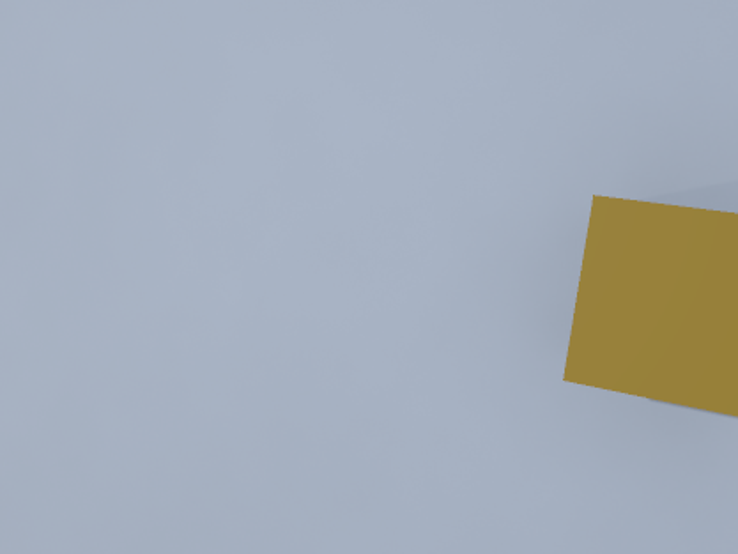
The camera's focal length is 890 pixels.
real distance the point at (x=379, y=374) to the point at (x=622, y=317) (inches)	3
the point at (x=622, y=317)-the point at (x=407, y=330) closer to camera	point at (x=622, y=317)
range the point at (x=45, y=133) to the block near (x=676, y=303) (inches)	7
the block near (x=676, y=303) z distance from camera (inches)	7
depth at the point at (x=276, y=190) (inches)	9
depth reading for the point at (x=379, y=374) (inches)	9
closer one (the point at (x=45, y=133), the point at (x=668, y=347))	point at (x=668, y=347)
